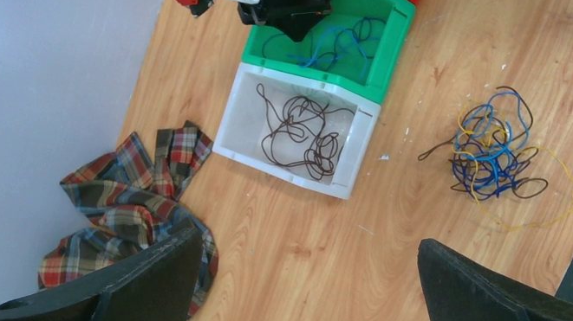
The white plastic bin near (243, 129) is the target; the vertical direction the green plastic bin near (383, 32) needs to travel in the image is down.
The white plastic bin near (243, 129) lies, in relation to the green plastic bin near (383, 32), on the left side of it in the image.
